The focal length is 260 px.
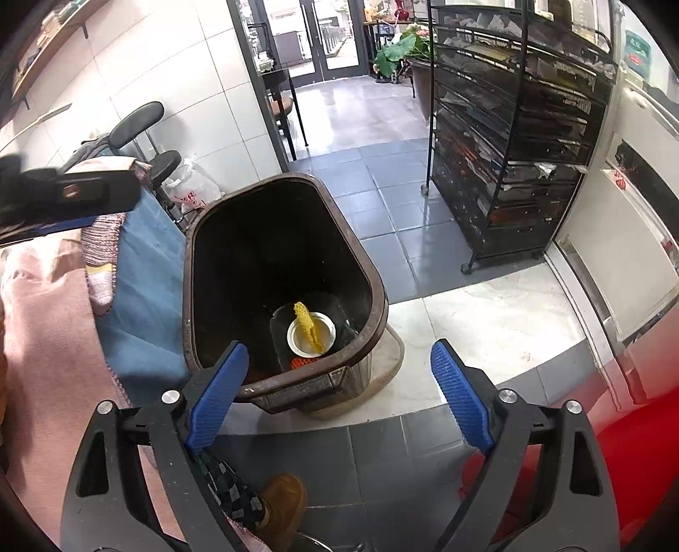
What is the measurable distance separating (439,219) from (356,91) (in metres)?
2.651

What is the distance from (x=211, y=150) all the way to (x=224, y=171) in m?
0.154

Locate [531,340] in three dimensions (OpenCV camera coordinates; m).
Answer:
(0.589, 0.203, 0.633)

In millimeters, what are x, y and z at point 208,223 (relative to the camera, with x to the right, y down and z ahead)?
(-200, -77, 352)

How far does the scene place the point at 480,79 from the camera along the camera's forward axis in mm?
461

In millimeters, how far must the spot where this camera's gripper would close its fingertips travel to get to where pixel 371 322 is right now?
91

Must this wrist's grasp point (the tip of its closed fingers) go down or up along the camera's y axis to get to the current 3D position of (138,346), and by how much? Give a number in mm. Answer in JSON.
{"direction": "down", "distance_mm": 26}

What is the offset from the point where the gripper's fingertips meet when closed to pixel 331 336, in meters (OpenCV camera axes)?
(-0.020, 0.075, 0.337)

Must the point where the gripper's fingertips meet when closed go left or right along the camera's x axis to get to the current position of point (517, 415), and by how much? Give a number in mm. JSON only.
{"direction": "right", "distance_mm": 52}

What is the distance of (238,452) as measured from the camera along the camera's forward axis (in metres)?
0.586

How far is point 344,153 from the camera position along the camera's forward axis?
1405mm

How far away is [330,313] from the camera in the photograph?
0.567 metres

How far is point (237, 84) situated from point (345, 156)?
2.392 ft

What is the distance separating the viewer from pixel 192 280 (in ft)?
0.903

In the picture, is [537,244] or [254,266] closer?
[254,266]

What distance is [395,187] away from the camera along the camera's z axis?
1132mm

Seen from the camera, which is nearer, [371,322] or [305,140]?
[371,322]

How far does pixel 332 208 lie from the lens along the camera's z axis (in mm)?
308

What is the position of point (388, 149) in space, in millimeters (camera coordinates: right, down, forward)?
(268, -719, 1366)

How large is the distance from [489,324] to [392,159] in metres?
0.984

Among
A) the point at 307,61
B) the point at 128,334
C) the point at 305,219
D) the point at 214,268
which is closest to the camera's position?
the point at 128,334

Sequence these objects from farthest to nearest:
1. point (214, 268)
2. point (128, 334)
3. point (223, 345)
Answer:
point (214, 268) > point (223, 345) > point (128, 334)

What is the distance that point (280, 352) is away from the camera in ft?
1.737

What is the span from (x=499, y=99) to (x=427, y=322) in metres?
0.644

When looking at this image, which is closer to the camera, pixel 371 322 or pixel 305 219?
pixel 371 322

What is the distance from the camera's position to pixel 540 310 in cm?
68.0

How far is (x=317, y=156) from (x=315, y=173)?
19.8 cm
